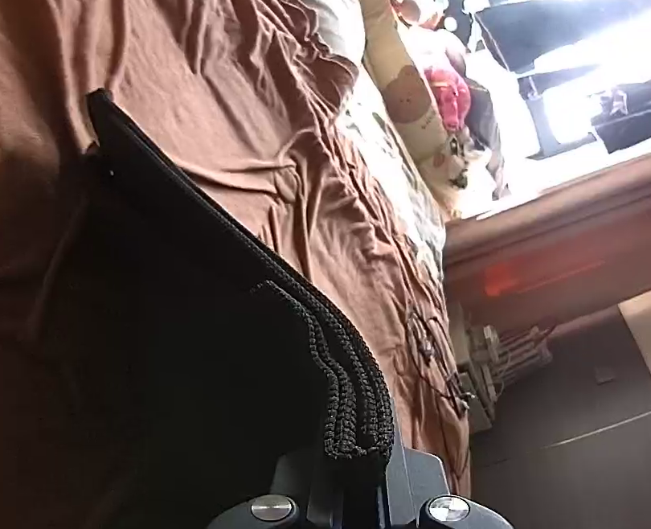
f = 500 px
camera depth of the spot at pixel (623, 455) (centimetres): 157
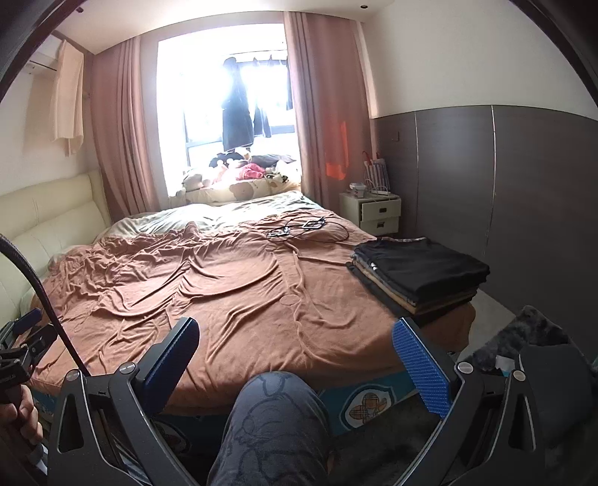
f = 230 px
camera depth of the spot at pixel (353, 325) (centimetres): 48
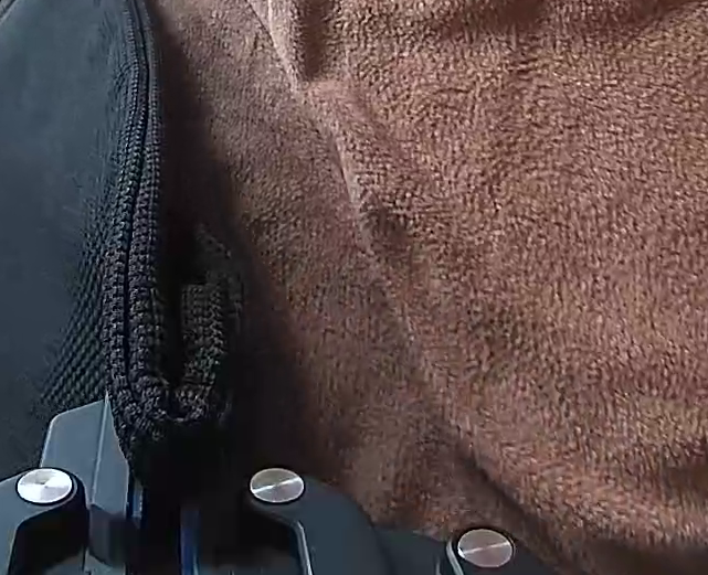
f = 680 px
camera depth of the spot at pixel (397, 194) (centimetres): 15
